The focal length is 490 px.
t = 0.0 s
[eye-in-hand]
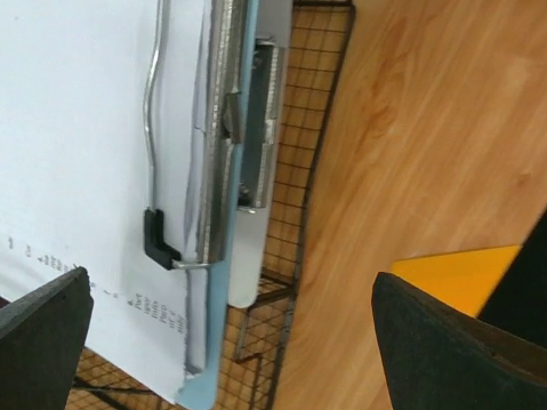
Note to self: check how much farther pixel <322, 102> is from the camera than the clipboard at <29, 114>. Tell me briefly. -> Pixel <322, 102> is farther by 0.187 m.
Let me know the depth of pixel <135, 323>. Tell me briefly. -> Approximately 0.171 m.
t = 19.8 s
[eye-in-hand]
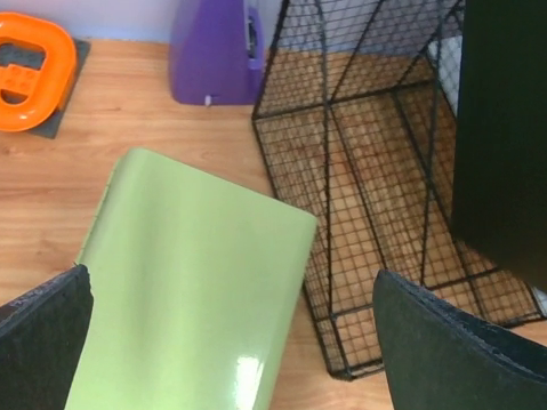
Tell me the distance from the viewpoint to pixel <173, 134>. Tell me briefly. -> I'd say 0.564 m.
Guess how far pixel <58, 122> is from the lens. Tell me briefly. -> Close to 0.542 m.
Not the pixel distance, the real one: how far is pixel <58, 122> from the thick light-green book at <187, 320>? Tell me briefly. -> 0.335 m
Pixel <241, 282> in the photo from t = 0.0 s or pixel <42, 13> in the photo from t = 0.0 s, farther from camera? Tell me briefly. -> My answer is pixel <241, 282> in the photo from t = 0.0 s.
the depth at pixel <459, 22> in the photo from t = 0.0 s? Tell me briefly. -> About 0.332 m from the camera.
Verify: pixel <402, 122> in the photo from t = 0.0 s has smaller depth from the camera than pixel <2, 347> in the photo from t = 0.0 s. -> no
